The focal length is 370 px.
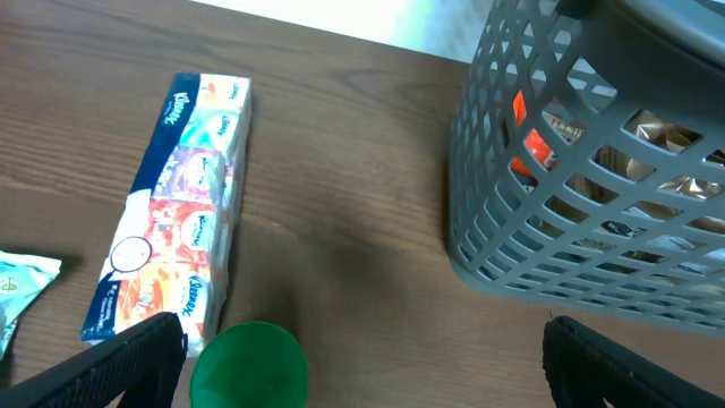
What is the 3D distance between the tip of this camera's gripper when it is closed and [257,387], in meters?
0.14

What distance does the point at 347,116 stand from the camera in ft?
1.50

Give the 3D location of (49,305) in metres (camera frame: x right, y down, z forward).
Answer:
(-0.246, 0.079, 0.283)

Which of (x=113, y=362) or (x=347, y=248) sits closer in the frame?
(x=113, y=362)

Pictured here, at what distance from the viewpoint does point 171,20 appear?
50.0 cm

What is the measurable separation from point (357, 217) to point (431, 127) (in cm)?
17.3

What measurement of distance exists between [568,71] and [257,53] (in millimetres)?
428

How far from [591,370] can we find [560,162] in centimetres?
13.6

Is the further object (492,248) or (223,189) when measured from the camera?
(223,189)

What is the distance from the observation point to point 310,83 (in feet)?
1.57

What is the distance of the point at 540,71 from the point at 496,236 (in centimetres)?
11.2

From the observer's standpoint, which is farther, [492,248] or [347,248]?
[347,248]

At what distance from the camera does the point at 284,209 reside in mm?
369

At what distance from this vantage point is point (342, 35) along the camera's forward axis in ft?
1.80

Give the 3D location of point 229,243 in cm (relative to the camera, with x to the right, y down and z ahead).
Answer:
(-11.9, 3.4, 32.2)

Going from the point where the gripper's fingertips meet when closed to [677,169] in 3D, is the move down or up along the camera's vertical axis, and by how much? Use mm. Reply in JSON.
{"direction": "up", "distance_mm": 49}

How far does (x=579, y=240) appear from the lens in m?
0.23

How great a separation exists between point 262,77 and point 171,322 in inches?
16.96

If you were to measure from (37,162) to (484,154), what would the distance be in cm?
40.8

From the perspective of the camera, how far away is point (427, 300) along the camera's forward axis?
34.2 cm

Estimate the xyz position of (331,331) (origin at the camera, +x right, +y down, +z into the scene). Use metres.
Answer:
(-0.029, 0.108, 0.311)

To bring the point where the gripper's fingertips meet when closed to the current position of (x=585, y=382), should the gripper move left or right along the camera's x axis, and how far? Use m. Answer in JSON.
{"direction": "right", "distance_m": 0.048}

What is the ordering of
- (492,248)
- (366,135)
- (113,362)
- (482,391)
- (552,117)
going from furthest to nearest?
(366,135) > (482,391) > (492,248) > (552,117) > (113,362)

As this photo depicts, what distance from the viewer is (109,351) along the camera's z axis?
2.78 inches

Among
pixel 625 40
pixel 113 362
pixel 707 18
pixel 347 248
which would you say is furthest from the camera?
pixel 347 248

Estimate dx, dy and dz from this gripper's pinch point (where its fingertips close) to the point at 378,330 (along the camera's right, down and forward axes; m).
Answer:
(0.013, 0.076, 0.224)

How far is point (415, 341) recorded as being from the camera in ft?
1.05
